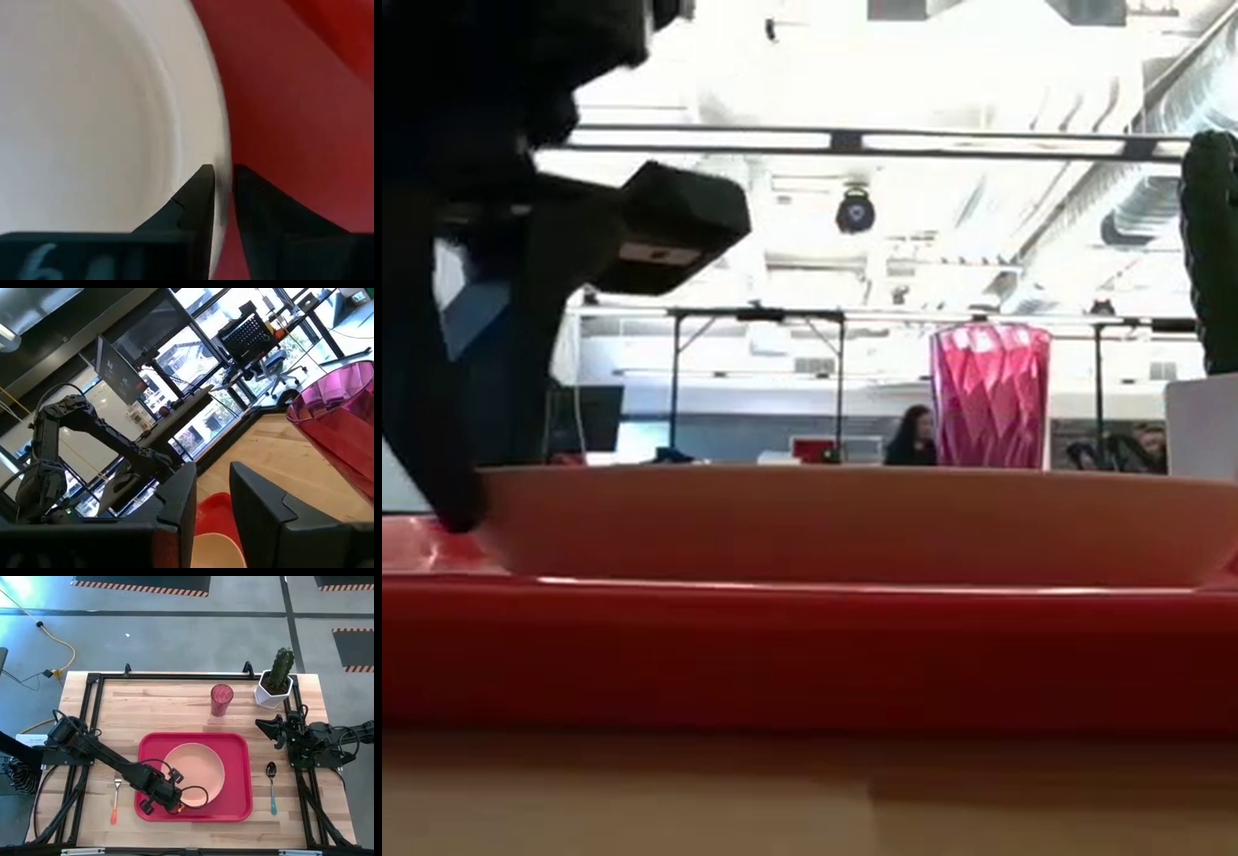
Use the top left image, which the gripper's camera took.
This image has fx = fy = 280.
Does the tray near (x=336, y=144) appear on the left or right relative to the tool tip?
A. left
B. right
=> B.
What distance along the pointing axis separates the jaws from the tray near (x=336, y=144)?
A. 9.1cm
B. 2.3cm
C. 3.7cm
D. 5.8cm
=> B.
